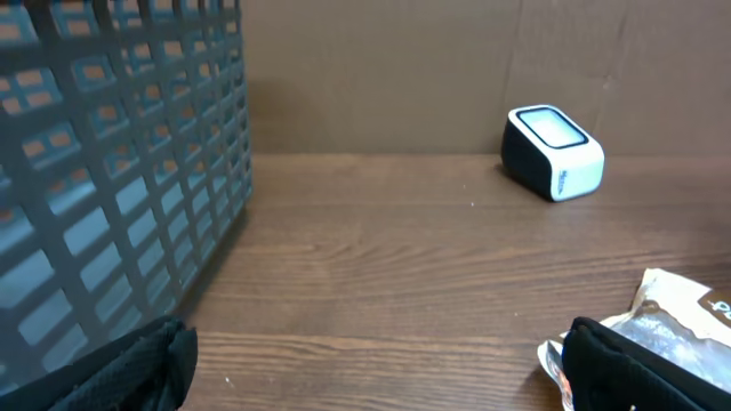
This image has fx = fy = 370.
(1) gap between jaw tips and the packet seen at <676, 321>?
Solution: about 28.4 cm
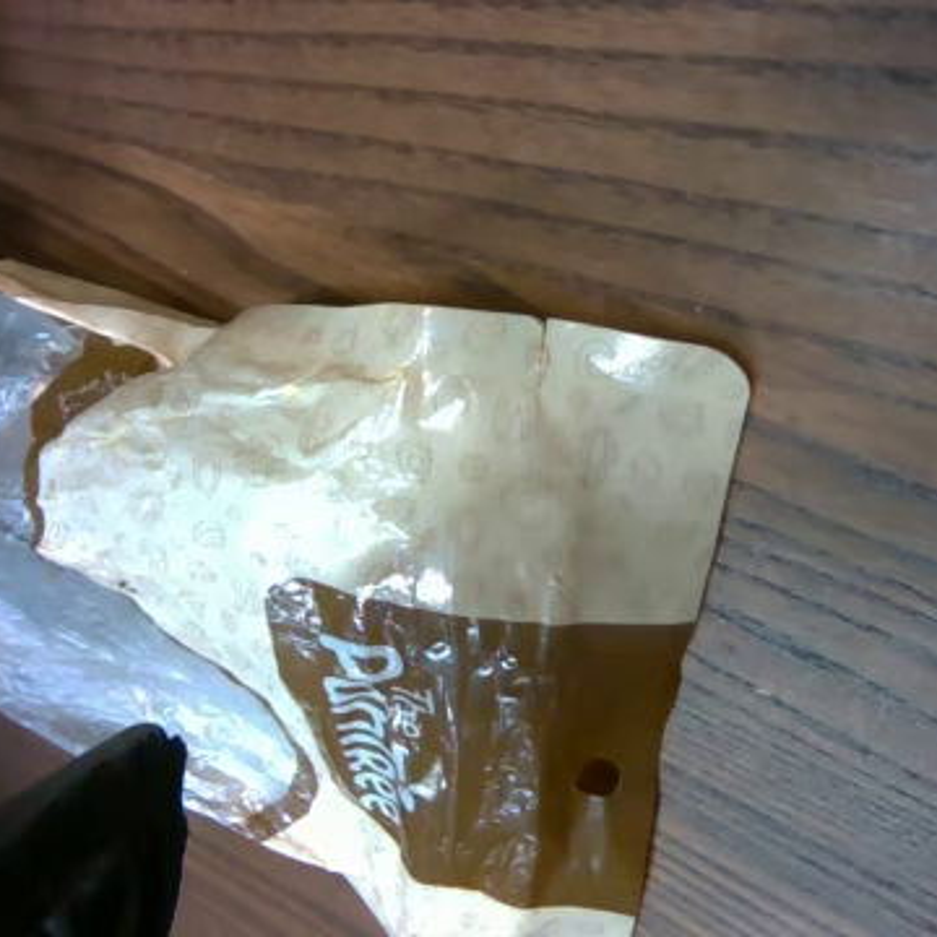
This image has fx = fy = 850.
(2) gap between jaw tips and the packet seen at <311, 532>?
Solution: about 6.3 cm
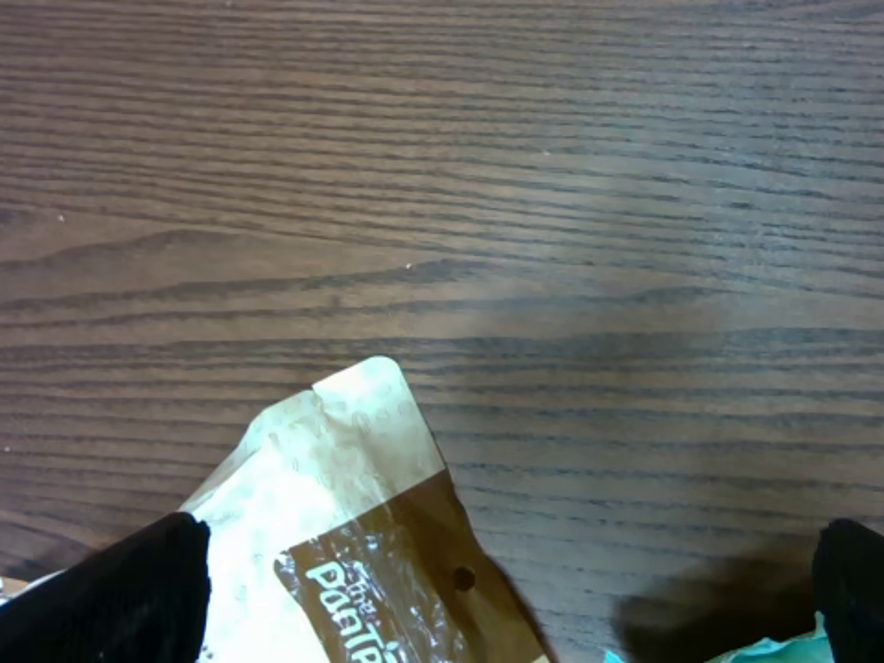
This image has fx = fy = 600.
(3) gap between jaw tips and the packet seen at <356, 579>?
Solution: about 11.2 cm
